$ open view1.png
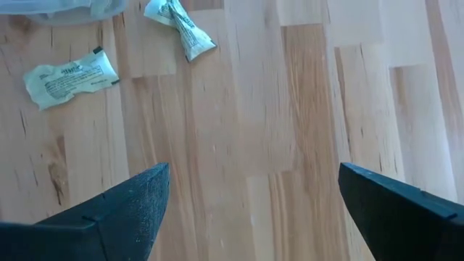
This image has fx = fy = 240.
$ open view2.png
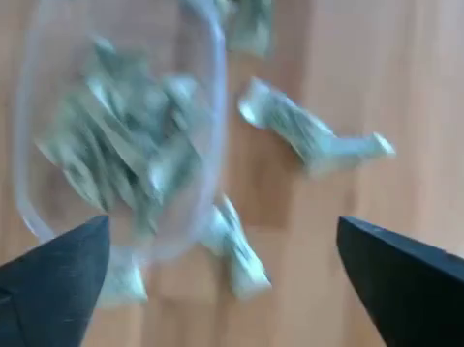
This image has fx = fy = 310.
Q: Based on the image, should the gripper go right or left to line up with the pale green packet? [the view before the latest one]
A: Left
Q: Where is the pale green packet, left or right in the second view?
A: Right
